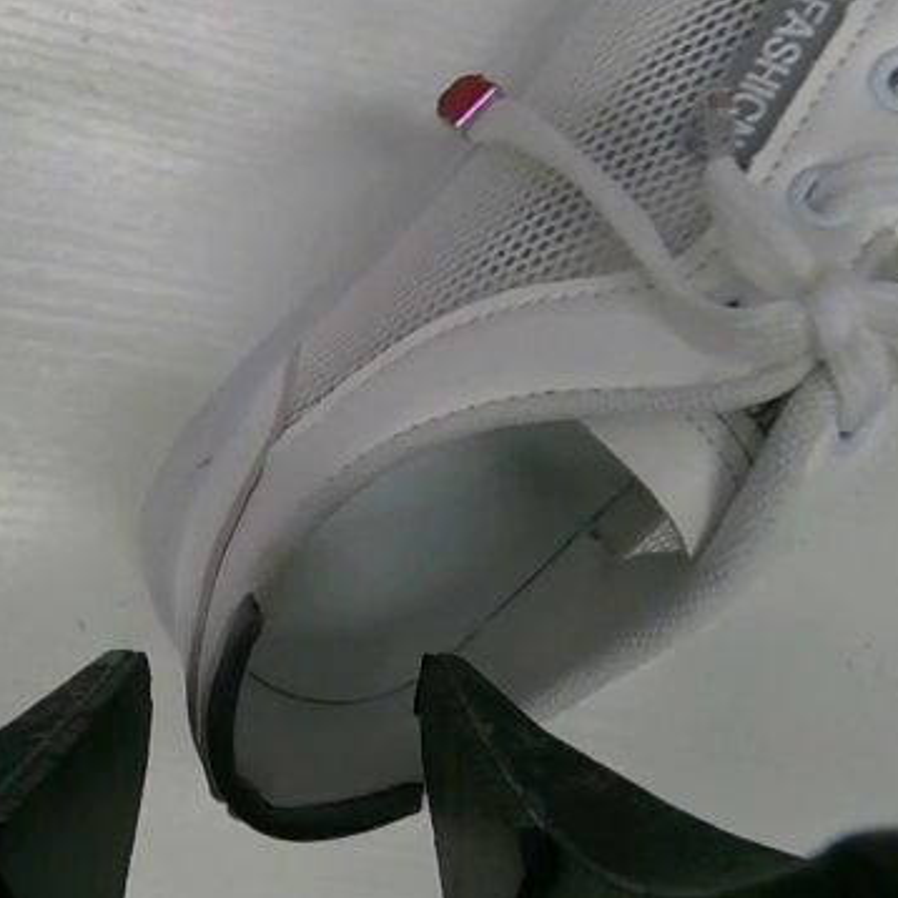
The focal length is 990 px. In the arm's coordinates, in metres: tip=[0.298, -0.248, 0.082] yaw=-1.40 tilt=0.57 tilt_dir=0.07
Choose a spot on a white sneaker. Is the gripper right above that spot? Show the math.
White sneaker: at (751, 237)
Where the gripper would land: (275, 539)
Error right in the picture ~ 0.062 m
Error up in the picture ~ 0.062 m
Picture right, in the arm's axes = (cos(yaw), sin(yaw)) = (cos(-1.40), sin(-1.40)) = (0.170, -0.985)
Picture up, in the arm's axes = (-sin(yaw), cos(yaw)) = (0.985, 0.170)
Move = error right * picture right + error up * picture up = 0.062 * (0.170, -0.985) + 0.062 * (0.985, 0.170) = (0.072, -0.051) m
New position = tip + move = (0.298, -0.248) + (0.072, -0.051) = (0.370, -0.299) m
Distance to move = sqrt(0.072**2 + (-0.051)**2) = 0.088 m
Lined up (within 0.02 m)? 0.088 >= 0.02, so no
